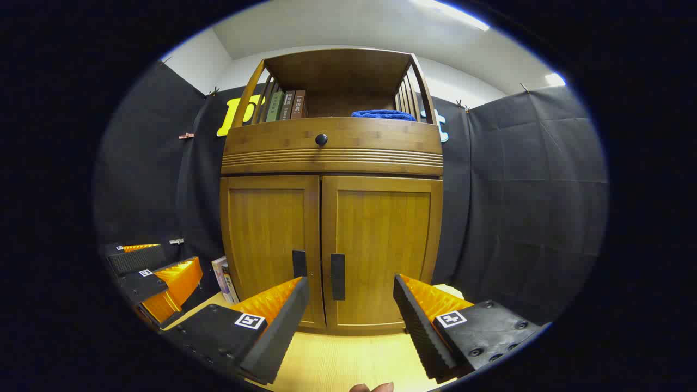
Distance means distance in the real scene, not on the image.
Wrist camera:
How far off is pixel (422,160) from pixel (300,210)?

297 mm

What depth would a depth sensor at the camera report for pixel (300,210)?

359 mm

Which is nearer in depth, pixel (490,207) or pixel (417,176)?

Pixel (417,176)

dist pixel (417,176) to the blue cloth at (383,115)?

240 mm

Give the depth of the blue cloth at (383,115) relative to the camera.

445 mm

closest to cam between pixel (438,132) and pixel (471,202)?

Pixel (438,132)

How long would a straight line from pixel (438,132) to pixel (343,313) be?

591 mm

How much is the distance from pixel (490,207) to pixel (471,202)?

167 mm

